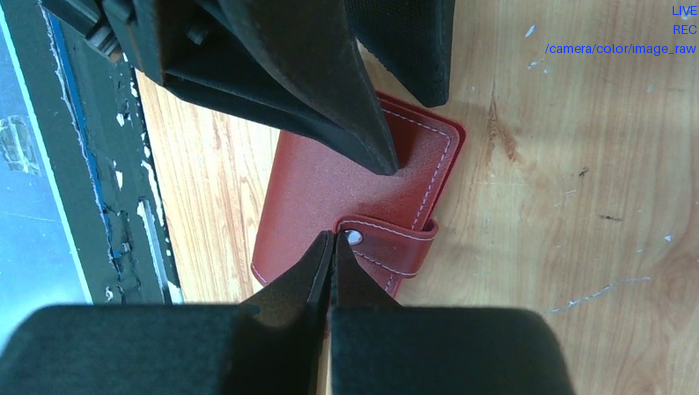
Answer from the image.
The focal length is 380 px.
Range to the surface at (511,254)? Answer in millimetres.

152 mm

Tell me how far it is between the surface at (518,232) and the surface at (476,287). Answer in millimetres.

31 mm

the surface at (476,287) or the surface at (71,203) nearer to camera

The surface at (476,287)

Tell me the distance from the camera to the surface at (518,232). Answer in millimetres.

147 mm

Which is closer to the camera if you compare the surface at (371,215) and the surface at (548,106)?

The surface at (548,106)

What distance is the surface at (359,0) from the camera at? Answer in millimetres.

114 mm

